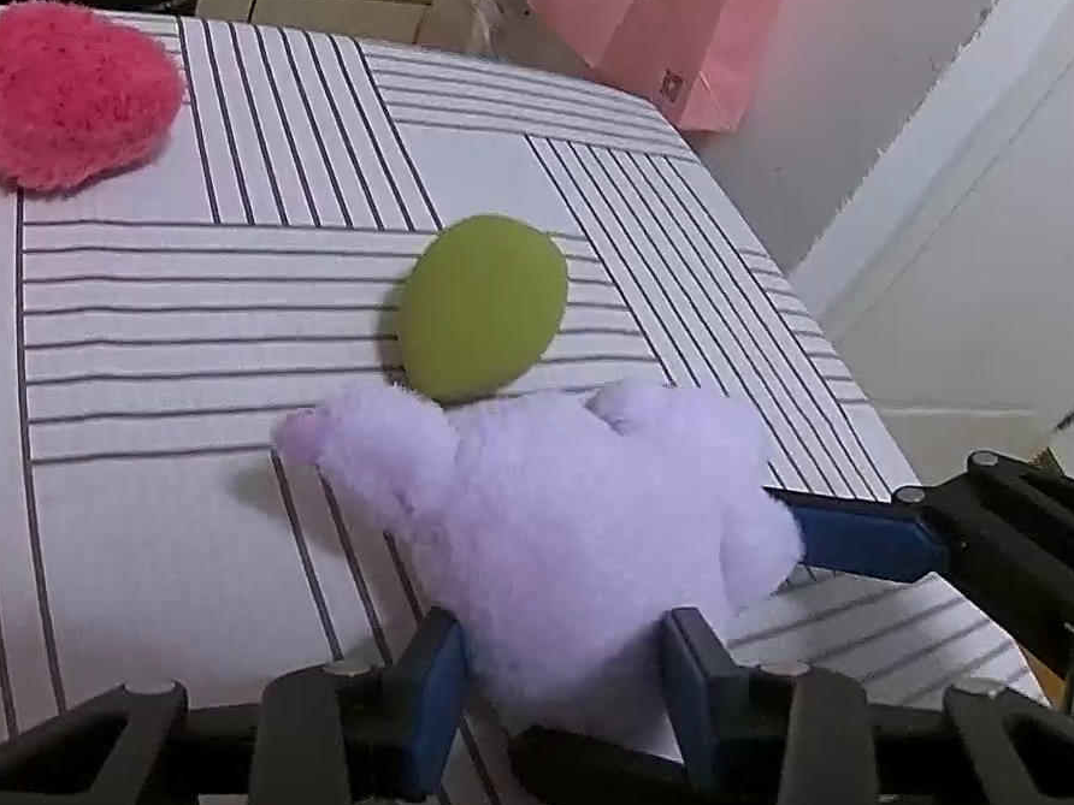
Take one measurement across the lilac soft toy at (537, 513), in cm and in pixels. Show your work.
Real size ~ 6.0 cm
Edges: (537, 395), (539, 722)
Size in the image = sqrt((539 - 537)**2 + (722 - 395)**2) = 327 px
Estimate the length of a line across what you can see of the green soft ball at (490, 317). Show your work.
Real size ~ 3.8 cm
Edges: (410, 277), (548, 346)
Size in the image = sqrt((548 - 410)**2 + (346 - 277)**2) = 154 px
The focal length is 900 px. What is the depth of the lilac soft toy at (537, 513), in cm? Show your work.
Depth = focal length * real size / size in the image = 900 * 6.0 / 327 = 16.5 cm
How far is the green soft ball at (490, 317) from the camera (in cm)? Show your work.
Depth = focal length * real size / size in the image = 900 * 3.8 / 154 = 22.2 cm
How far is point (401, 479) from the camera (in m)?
0.15
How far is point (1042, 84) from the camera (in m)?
0.70
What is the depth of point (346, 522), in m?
0.19
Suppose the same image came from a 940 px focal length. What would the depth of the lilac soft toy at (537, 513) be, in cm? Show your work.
Depth = focal length * real size / size in the image = 940 * 6.0 / 327 = 17.2 cm
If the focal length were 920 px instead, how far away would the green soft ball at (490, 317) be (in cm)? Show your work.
Depth = focal length * real size / size in the image = 920 * 3.8 / 154 = 22.7 cm
